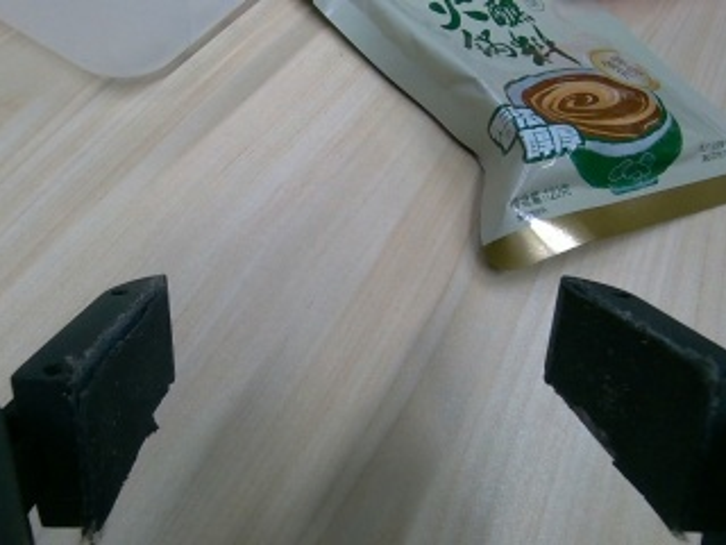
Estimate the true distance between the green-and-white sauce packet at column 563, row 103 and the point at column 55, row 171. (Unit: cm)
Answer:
That's roughly 16.8 cm.
